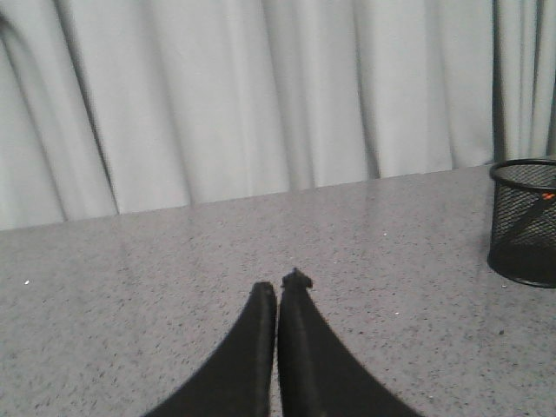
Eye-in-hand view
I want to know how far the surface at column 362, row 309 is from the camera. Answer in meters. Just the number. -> 0.378
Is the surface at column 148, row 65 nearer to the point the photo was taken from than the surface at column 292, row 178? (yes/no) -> yes
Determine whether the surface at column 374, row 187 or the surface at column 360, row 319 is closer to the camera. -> surface at column 360, row 319
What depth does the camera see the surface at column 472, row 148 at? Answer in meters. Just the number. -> 0.750
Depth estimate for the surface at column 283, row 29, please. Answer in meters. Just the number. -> 0.611
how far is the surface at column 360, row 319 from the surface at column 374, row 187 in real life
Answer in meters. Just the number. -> 0.335
